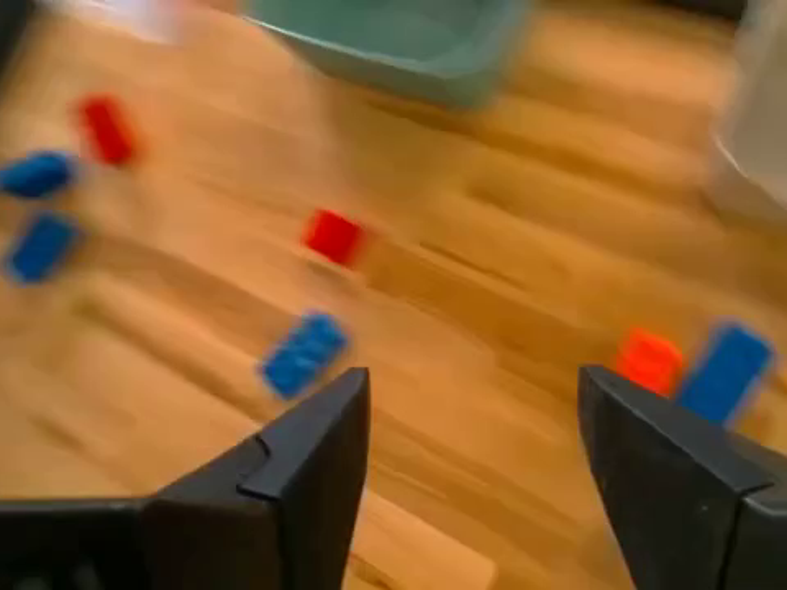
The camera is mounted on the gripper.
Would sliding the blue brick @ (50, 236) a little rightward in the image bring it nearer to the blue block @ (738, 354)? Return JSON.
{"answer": "yes"}
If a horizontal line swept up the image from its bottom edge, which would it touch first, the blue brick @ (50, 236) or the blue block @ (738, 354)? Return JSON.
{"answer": "the blue block"}
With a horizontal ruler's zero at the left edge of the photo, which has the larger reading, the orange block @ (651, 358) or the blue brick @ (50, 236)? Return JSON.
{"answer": "the orange block"}
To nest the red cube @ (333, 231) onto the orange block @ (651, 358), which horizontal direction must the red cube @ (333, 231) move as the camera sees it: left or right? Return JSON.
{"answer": "right"}
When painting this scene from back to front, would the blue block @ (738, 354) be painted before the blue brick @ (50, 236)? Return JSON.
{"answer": "no"}
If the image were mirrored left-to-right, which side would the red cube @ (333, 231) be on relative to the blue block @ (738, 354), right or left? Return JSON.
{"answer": "right"}
